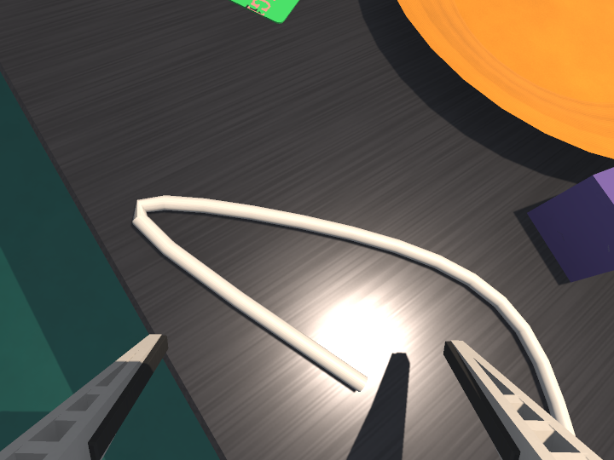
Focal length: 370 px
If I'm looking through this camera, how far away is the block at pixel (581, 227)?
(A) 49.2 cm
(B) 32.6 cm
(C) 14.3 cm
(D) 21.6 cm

C

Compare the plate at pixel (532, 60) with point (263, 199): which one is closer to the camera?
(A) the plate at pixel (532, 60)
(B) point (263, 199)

B

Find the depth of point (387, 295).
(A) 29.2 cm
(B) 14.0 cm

B

